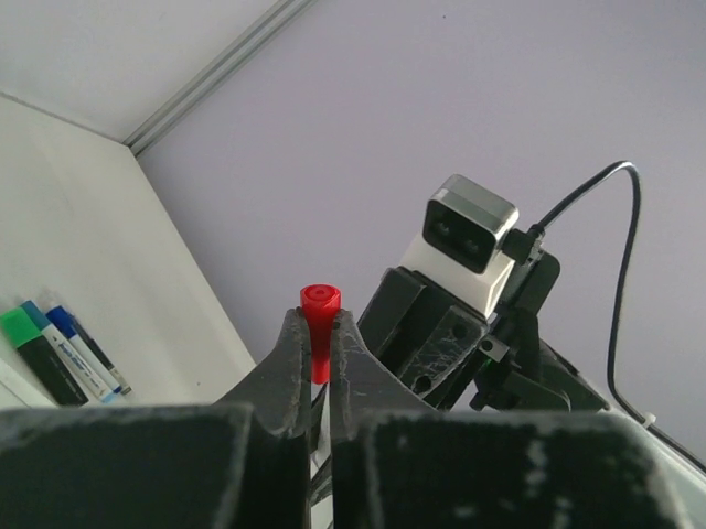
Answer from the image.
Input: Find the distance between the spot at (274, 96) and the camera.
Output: 32.4 inches
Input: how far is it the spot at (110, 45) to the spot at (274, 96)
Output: 10.5 inches
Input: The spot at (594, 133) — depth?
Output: 28.0 inches
